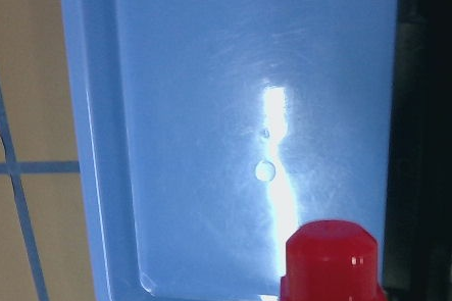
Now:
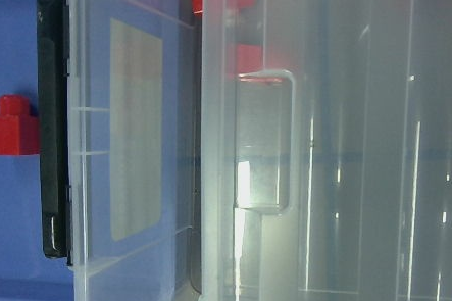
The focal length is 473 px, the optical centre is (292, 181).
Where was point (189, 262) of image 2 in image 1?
out of view
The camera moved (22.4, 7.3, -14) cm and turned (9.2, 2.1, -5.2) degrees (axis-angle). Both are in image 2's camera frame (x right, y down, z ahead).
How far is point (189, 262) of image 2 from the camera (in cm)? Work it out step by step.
Same point in image 1: out of view, so can't triangulate
Depth ≈ 47.3 cm
